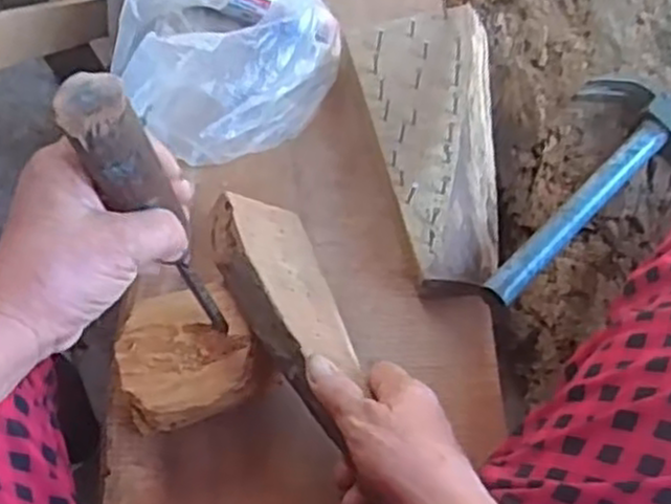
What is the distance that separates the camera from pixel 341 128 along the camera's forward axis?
2.241 ft

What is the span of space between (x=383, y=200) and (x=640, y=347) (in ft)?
0.83

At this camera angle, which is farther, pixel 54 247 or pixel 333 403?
pixel 333 403

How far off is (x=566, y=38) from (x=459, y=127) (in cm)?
16.6

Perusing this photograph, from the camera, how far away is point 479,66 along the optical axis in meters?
0.68

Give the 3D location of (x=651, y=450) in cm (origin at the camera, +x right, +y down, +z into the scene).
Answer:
(15.9, 10.0, 39.9)

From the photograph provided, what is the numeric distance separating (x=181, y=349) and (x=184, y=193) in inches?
6.74

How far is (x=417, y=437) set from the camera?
40.7 cm

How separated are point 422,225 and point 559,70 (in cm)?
21.6

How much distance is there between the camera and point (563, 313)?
1.934 ft

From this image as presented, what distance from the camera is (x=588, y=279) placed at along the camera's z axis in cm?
59.0

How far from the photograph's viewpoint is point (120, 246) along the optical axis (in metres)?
0.35

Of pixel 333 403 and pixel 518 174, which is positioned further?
pixel 518 174

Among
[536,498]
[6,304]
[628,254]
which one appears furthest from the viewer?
[628,254]

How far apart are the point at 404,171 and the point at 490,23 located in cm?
22.4

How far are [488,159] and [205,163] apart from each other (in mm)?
230

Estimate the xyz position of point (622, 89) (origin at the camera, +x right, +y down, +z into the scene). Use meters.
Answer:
(0.224, -0.126, 0.636)

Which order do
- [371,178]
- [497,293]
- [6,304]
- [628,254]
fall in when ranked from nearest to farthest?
[6,304] → [497,293] → [628,254] → [371,178]

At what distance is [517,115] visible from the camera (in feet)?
2.26

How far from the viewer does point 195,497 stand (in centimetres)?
54.1

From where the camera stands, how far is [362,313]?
59.5 centimetres

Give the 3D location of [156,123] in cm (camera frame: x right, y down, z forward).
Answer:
(-14.4, -10.3, 64.6)

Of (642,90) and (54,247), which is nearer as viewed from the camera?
(54,247)
